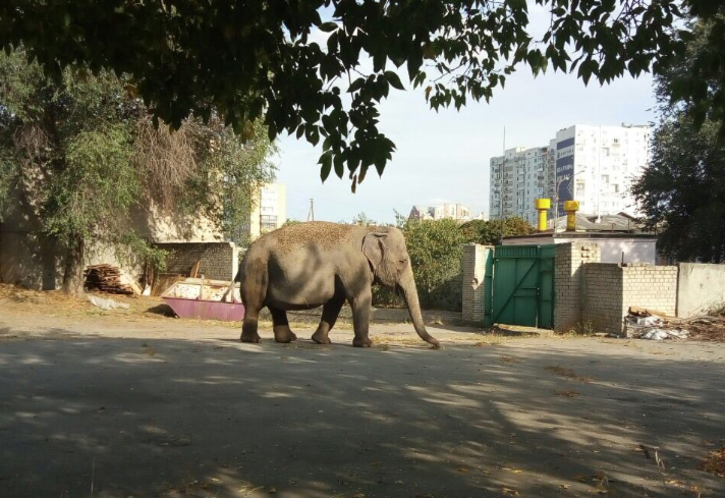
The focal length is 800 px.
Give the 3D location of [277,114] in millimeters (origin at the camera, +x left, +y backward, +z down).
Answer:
(572, -5395, -905)

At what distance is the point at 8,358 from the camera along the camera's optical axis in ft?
35.4

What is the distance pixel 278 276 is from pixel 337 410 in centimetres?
633

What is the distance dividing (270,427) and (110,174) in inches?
738

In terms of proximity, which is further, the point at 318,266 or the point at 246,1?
the point at 318,266

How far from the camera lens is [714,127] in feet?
73.6

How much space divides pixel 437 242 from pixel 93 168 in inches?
488

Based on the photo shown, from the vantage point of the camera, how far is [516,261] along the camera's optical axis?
22750 millimetres

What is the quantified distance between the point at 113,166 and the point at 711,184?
20.5 metres

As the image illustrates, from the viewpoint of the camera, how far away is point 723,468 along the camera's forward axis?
5.73 m

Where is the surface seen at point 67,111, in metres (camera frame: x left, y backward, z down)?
(8.86, -24.09, -4.13)

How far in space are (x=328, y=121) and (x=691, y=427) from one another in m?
4.62

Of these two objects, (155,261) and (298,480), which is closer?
(298,480)

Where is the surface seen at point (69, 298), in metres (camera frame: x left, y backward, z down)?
(9.47, -25.92, 1.61)

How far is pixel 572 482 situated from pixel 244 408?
3.24m

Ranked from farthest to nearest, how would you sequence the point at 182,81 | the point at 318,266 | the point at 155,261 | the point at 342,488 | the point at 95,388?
1. the point at 155,261
2. the point at 318,266
3. the point at 95,388
4. the point at 182,81
5. the point at 342,488

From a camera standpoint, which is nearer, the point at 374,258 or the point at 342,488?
the point at 342,488

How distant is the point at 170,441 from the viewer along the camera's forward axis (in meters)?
6.18

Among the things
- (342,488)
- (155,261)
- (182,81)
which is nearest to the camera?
(342,488)

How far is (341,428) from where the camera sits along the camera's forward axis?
680 centimetres

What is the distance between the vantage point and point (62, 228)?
24.3 meters

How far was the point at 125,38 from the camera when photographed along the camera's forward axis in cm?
651

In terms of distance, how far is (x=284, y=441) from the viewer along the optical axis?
6273 millimetres
